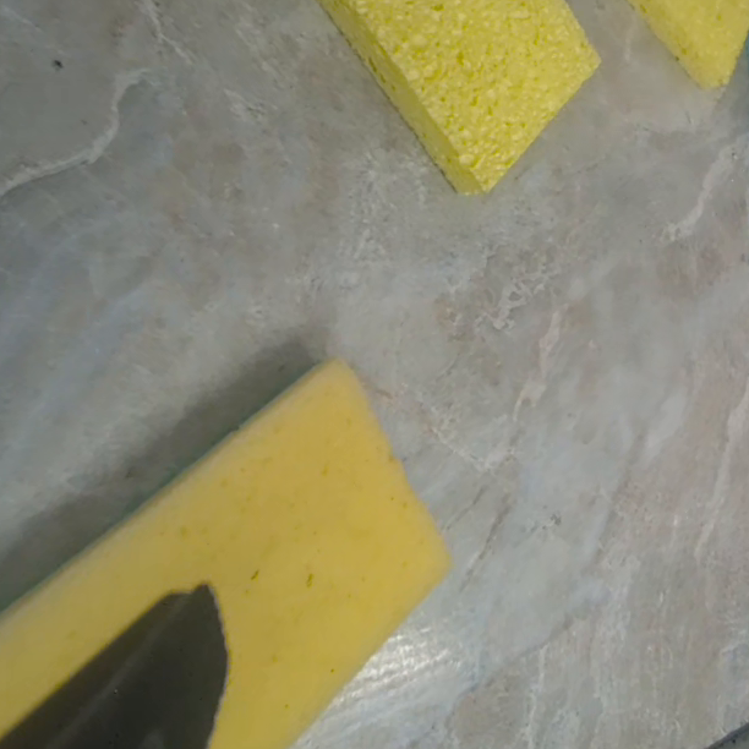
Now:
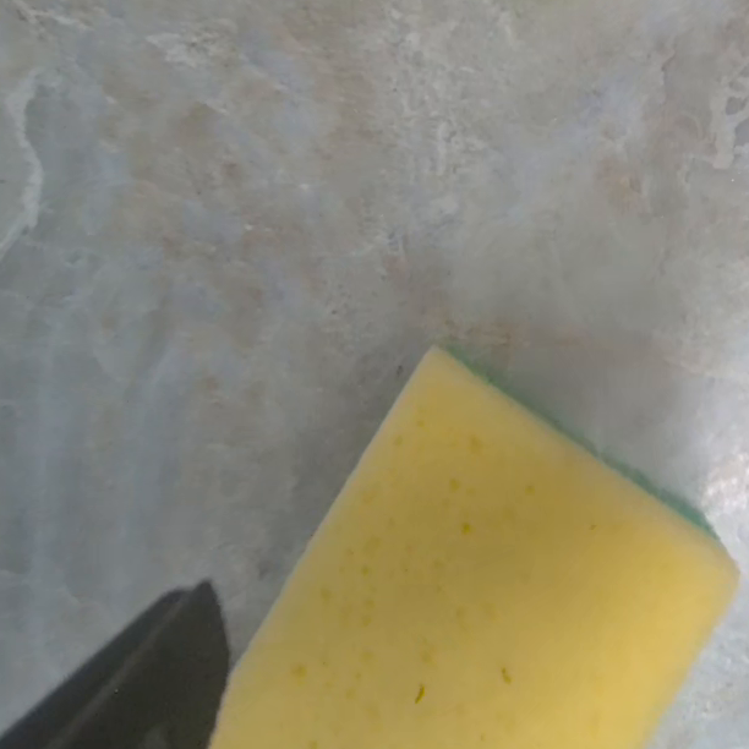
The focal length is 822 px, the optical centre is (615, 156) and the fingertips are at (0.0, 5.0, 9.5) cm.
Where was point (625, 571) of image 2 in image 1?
[397, 535]
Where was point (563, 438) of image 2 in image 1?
[390, 443]
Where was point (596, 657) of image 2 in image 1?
[363, 587]
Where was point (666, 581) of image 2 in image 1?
[417, 551]
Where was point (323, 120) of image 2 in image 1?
[304, 193]
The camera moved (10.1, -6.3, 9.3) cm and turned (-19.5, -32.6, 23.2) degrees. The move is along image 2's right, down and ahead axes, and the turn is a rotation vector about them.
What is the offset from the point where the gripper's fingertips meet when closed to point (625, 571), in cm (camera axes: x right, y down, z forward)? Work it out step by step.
Same point in image 1: (397, 535)
Lens distortion: small
Without the rotation = (397, 535) rotated by (19.5, 32.6, -23.2) degrees = (976, 200)
Disparity in y = 200 - 571 = -371 px
Pixels from centre = 200 - 156 = 44 px
Depth = (focal length * move down - pixels from centre * move ahead) / disparity = (822 * (-6.3) - 44 * 9.3) / (-371) = (-5178.6 - 409.2) / (-371) = -5587.8 / (-371) = 15.1 cm
Right of the camera ~ 0.2 cm
Down from the camera ~ 7.1 cm
From the fingertips = (right, down, depth) - fingertips = (0.2, 7.1, 15.1) - (0.0, 5.0, 9.5) = (0.2, 2.1, 5.6) cm
Is that point where the fingertips would close? no
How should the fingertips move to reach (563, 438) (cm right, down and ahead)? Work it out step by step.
Same point in image 1: (390, 443)
Lens distortion: small
Without the rotation = (390, 443) rotated by (19.5, 32.6, -23.2) degrees = (936, 124)
Disparity in x = 936 - 563 = 373 px
Pixels from centre = 936 - 615 = 321 px
Depth = (focal length * move right - pixels from centre * move ahead) / disparity = (822 * 10.1 - 321 * 9.3) / 373 = (8302.2 - 2985.3) / 373 = 5316.9 / 373 = 14.3 cm
Right of the camera ~ -0.9 cm
Down from the camera ~ 4.6 cm
From the fingertips = (right, down, depth) - fingertips = (-0.9, 4.6, 14.3) - (0.0, 5.0, 9.5) = (-0.9, -0.4, 4.8) cm
Is that point where the fingertips would close? no
